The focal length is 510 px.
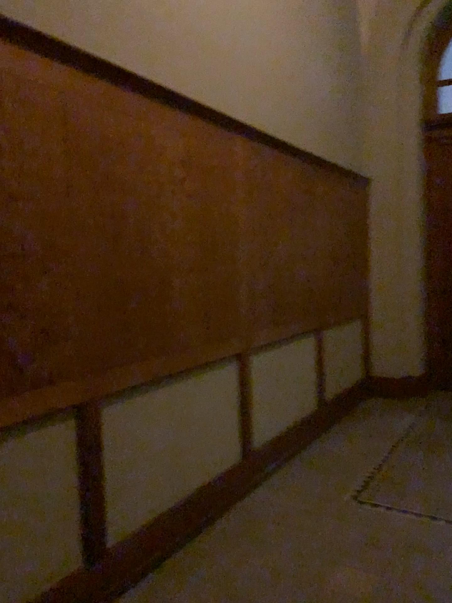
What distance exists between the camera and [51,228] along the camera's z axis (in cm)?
192

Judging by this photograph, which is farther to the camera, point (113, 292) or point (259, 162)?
point (259, 162)

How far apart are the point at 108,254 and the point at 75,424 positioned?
2.36 ft

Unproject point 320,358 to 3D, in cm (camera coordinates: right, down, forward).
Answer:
(86, 57, 459)

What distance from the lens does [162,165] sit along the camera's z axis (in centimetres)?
252

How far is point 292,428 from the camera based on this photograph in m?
4.01

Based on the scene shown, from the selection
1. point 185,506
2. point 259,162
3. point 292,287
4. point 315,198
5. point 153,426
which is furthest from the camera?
point 315,198

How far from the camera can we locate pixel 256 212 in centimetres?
341

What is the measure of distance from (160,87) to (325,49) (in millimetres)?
2737

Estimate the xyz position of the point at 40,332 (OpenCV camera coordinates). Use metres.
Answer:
(-0.69, 0.14, 1.88)

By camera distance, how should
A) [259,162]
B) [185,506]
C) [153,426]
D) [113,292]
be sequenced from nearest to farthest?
[113,292] → [153,426] → [185,506] → [259,162]

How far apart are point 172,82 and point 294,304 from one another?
6.51 feet

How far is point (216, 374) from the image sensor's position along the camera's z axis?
3033 millimetres

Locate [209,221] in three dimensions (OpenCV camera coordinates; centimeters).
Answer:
(-9, -42, 291)

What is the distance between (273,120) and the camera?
146 inches

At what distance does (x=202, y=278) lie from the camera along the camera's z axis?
9.37 ft

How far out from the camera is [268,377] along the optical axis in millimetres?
3645

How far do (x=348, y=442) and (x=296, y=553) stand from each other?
159cm

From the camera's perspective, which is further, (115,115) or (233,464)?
(233,464)

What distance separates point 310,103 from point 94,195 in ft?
9.37

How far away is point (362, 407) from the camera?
4.89 meters

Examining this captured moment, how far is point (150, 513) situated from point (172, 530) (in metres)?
0.18

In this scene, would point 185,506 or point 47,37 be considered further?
point 185,506
